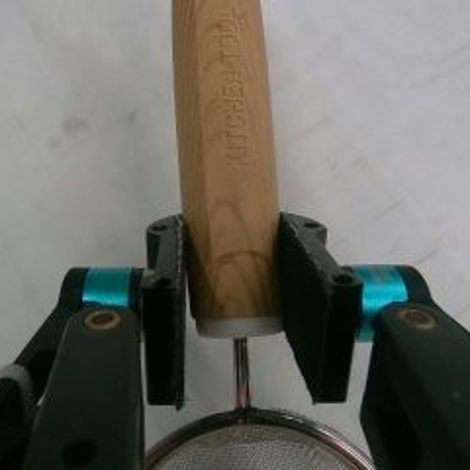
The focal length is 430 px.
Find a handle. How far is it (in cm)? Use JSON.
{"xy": [228, 147], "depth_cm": 9.9}
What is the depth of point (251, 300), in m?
0.093
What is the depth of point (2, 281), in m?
0.139
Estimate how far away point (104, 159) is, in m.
0.151
